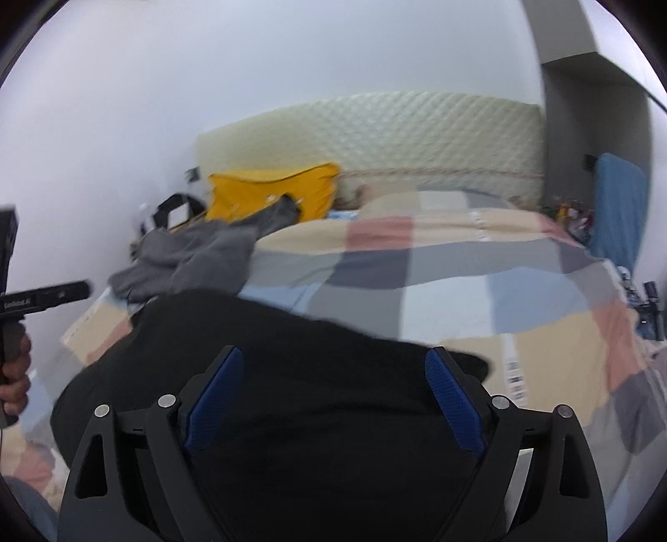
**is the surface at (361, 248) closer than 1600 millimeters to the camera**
Yep

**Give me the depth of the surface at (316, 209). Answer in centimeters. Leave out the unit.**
96.1

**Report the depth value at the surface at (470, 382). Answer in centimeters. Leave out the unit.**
7.8

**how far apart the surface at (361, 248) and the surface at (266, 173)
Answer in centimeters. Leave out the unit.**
66.5

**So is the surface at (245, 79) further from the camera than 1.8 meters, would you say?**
Nope

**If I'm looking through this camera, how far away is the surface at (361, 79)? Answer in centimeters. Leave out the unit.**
89.3

